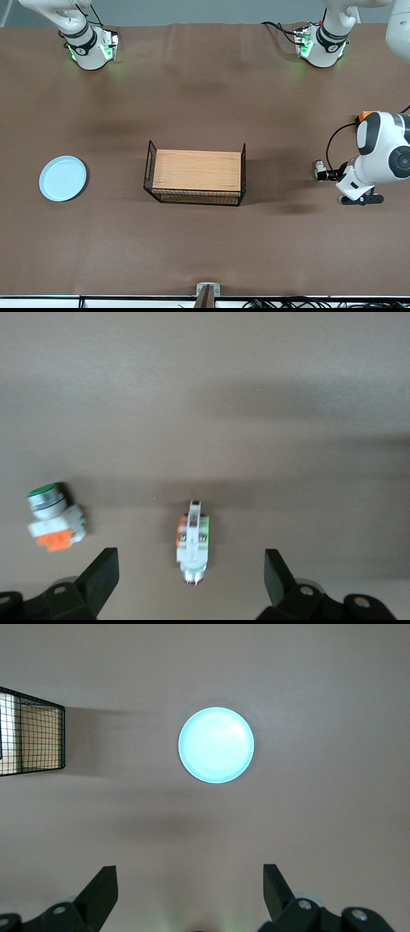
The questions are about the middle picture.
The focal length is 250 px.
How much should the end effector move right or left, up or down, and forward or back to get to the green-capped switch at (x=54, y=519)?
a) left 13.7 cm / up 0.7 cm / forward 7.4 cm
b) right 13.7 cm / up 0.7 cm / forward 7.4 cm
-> a
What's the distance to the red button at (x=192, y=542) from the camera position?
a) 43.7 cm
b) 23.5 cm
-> b
